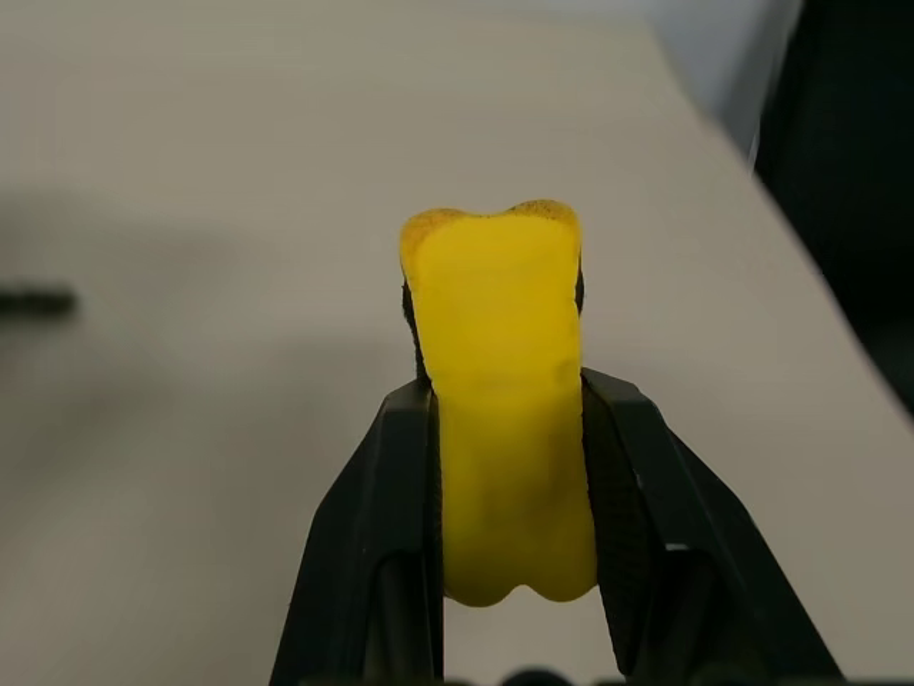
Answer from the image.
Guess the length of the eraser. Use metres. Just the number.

0.060

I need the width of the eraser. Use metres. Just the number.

0.022

